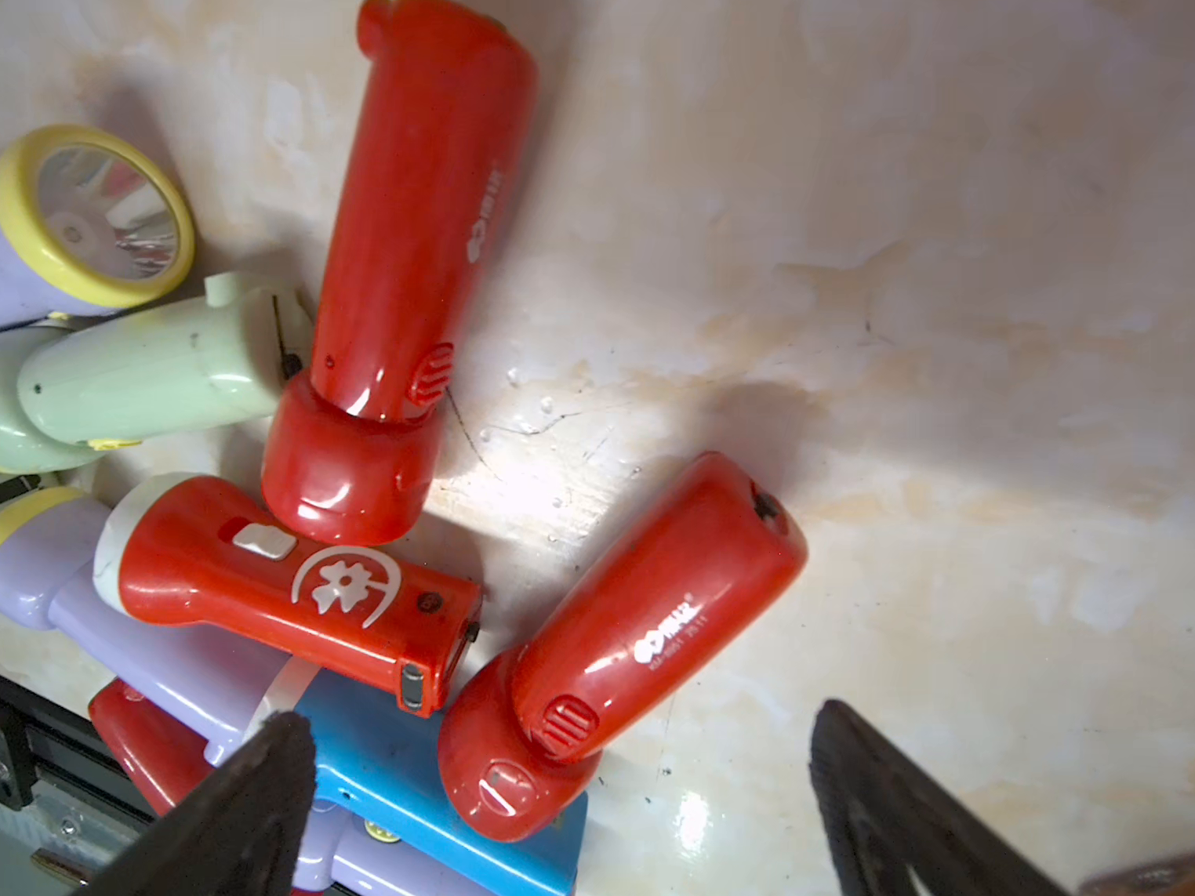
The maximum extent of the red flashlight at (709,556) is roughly 0.122 m.
